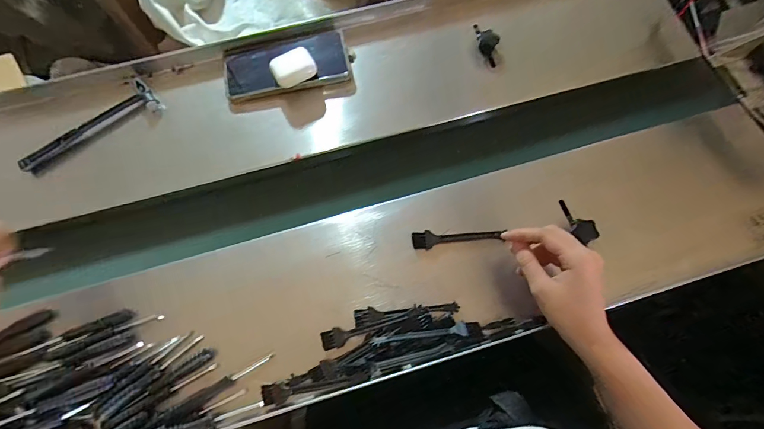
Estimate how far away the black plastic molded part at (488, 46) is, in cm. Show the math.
Opposite edges: (475, 24), (493, 68)
Real size across the line of sight ≈ 6.3 cm
Apparent size = √((493 - 475)² + (68 - 24)²) = 48 px
Focal length ≈ 370 px
Distance = focal length × real size / apparent size = 370 × 6.3 / 48 = 48.6 cm
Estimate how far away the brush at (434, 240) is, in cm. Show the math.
Opposite edges: (411, 239), (501, 239)
Real size across the line of sight ≈ 9.9 cm
Apparent size = 501 - 411 = 90 px
Distance = focal length × real size / apparent size = 370 × 9.9 / 90 = 40.7 cm
